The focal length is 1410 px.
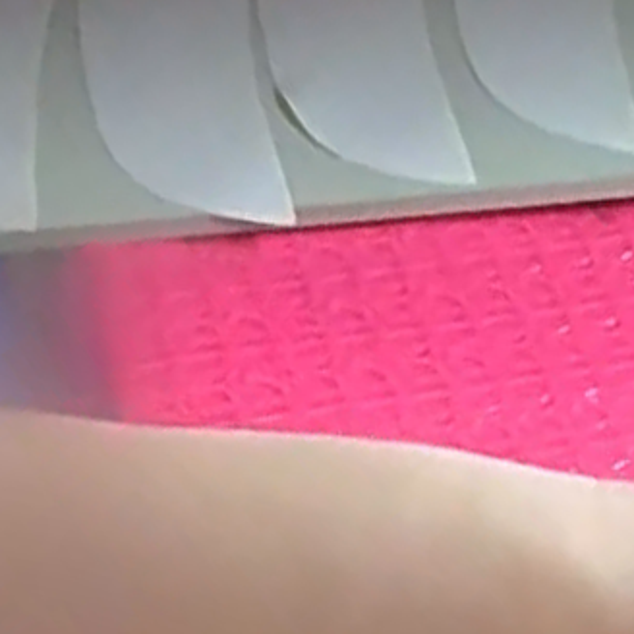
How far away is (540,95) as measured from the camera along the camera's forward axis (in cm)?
49.9

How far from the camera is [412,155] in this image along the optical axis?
0.48 metres

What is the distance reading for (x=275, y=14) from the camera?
0.53 metres

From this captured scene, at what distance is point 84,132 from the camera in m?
0.48

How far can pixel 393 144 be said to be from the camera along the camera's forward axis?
0.49m

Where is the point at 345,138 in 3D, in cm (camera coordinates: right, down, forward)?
(1.0, -6.2, 48.9)

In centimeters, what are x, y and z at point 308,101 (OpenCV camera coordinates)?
(-0.3, -7.6, 50.0)

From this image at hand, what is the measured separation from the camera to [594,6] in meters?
0.53

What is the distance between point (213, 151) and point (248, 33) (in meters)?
0.07

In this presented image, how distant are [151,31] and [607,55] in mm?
168

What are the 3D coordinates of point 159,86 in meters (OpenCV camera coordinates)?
(-0.056, -0.082, 0.502)

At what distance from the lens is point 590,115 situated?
49.4 cm

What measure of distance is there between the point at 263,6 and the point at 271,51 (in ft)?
0.09

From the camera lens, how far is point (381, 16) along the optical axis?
527 millimetres

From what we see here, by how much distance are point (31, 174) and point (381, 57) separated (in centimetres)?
13.3

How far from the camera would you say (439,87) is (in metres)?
0.50
